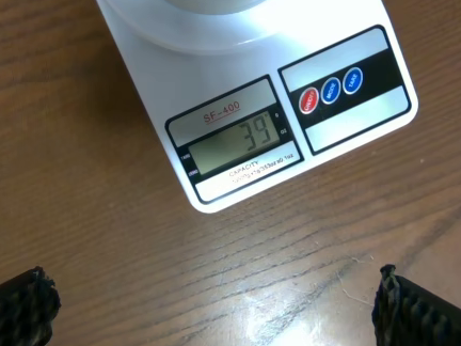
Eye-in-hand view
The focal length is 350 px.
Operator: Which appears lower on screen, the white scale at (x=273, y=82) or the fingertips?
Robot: In the image, the fingertips appear lower than the white scale at (x=273, y=82).
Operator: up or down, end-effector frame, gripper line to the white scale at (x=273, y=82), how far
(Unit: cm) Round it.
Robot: A correction of 3 cm up.
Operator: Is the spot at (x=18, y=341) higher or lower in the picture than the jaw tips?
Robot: In the picture, the spot at (x=18, y=341) appears lower than the jaw tips.
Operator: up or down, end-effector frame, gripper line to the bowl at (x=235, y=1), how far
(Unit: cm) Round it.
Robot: A correction of 7 cm up.
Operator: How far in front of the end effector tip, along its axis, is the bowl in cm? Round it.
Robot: 10 cm.
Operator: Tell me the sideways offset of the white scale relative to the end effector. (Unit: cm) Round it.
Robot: 3 cm right, more or less.
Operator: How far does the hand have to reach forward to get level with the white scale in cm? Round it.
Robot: 13 cm or so.
